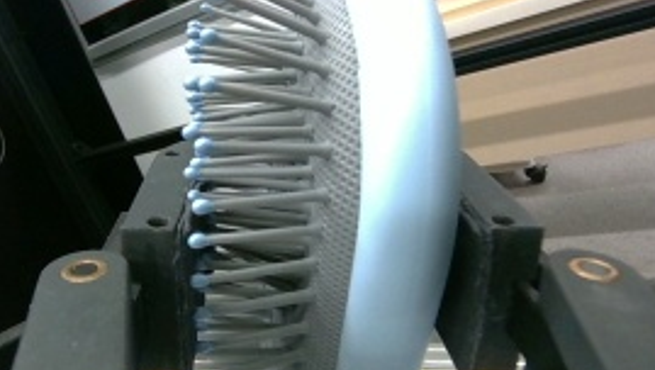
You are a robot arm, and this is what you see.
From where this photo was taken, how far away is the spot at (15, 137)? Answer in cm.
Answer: around 140 centimetres
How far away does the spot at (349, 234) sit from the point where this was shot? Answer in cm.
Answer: around 8 centimetres
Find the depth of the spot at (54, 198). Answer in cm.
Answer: around 148 centimetres
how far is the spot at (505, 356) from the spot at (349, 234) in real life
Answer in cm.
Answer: around 3 centimetres
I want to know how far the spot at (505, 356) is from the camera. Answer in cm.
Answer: around 9 centimetres
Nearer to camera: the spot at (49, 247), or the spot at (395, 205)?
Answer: the spot at (395, 205)
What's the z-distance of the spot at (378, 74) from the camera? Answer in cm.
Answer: around 8 centimetres
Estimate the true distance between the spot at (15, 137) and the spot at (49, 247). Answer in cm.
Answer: around 33 centimetres
